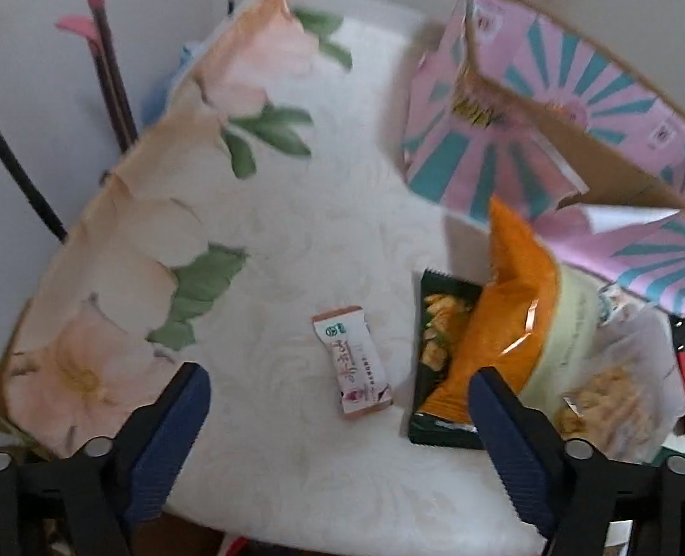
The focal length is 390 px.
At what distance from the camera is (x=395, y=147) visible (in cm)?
26.6

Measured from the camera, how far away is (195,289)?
0.198 m

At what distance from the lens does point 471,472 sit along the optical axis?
18.6 cm

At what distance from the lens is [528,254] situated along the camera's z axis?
183mm

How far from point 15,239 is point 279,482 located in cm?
75.4

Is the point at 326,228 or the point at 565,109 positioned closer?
the point at 326,228

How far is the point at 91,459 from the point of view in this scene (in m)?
0.064

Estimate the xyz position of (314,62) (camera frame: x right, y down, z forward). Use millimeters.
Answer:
(-23, -180, 288)

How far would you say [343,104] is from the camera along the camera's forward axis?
273mm

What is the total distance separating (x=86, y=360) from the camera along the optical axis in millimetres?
167

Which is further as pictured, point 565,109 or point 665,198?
point 565,109

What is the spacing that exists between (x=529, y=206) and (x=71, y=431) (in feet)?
0.960

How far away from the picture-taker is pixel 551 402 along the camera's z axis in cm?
17.5

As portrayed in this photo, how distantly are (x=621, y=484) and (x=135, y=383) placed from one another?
0.198 meters

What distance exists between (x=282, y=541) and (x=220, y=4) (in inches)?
55.02

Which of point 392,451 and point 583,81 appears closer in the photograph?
point 392,451

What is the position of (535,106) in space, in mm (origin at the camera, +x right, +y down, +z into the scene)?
(95, -83, 159)

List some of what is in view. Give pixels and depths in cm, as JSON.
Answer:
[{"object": "dark green packet", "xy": [434, 346], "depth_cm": 20.1}, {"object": "orange bag", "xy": [510, 317], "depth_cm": 17.3}, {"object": "floral cloth", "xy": [138, 260], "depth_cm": 19.6}]
